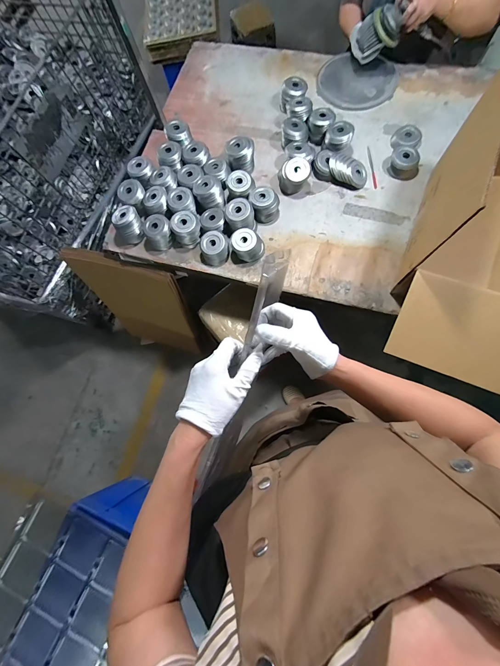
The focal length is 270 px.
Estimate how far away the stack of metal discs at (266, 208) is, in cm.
88.8
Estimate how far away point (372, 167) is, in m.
0.949
